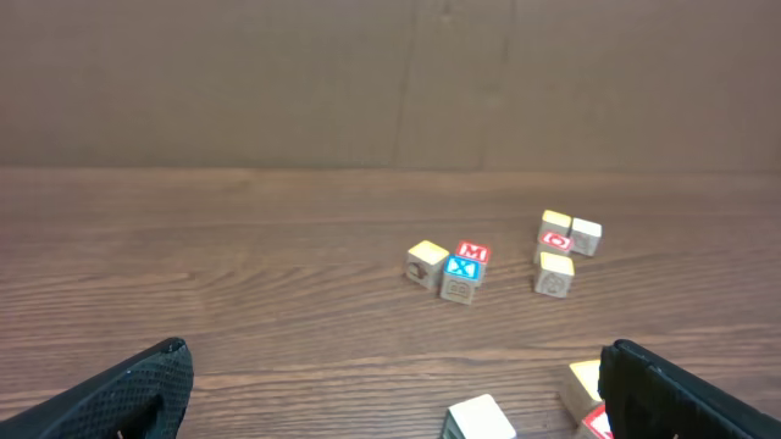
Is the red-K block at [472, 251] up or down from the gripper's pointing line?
down
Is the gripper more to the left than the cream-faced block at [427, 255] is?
yep
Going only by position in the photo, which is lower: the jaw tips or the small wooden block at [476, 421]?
the small wooden block at [476, 421]
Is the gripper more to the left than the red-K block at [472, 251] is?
yep
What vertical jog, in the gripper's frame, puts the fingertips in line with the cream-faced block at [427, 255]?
126 mm down
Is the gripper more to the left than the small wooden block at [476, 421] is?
yep
